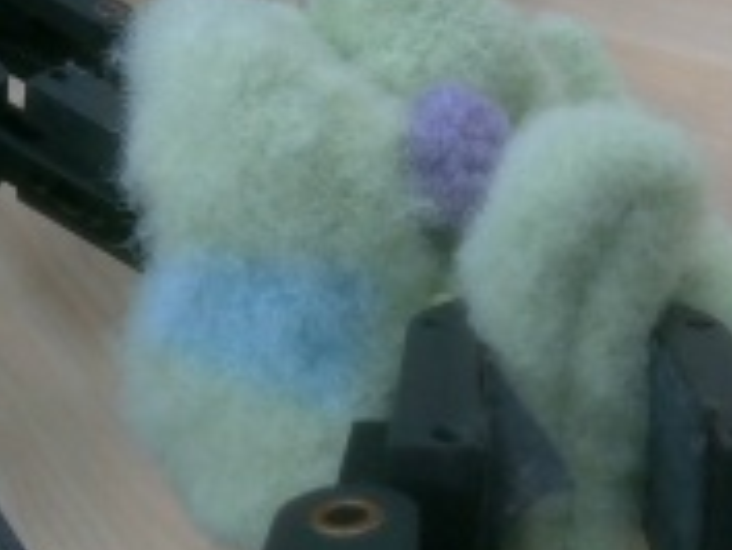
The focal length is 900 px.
Distance of the surface at [585, 262] from the lens? about 8.3 centimetres
how about the surface at [316, 527], is it farther than 3 centimetres from the camera
Reply YES or NO. YES
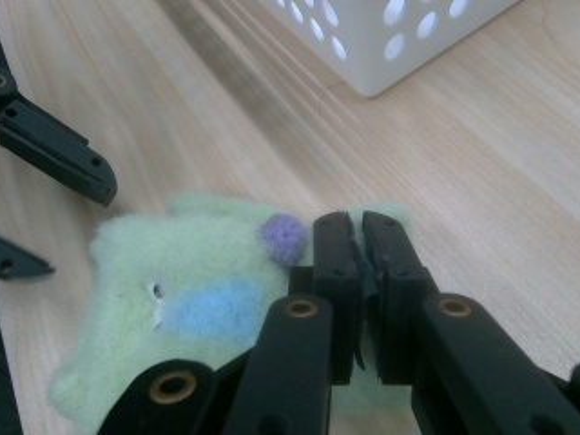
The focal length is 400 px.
Distance of the surface at [151, 46] from the lens? about 21.0 centimetres
how about the toy at pixel [178, 272], is it farther than 20 centimetres from the camera
Reply YES or NO. NO
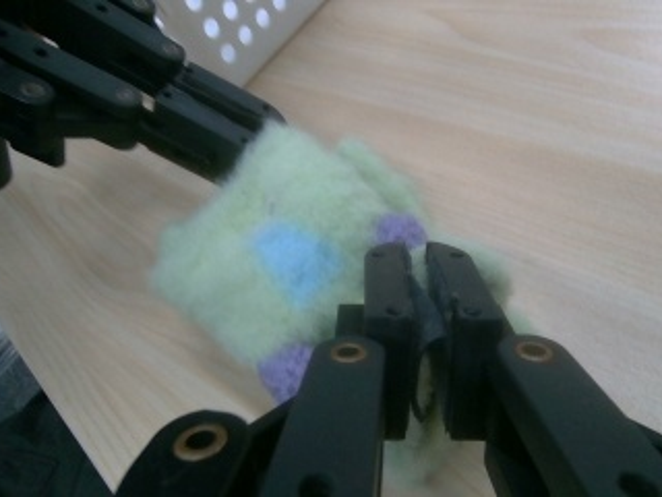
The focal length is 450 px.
Distance of the surface at [538, 143] from the lens? about 16.6 centimetres
how about the basket at pixel [234, 32], is it farther than 10 centimetres from the camera
Reply YES or NO. YES
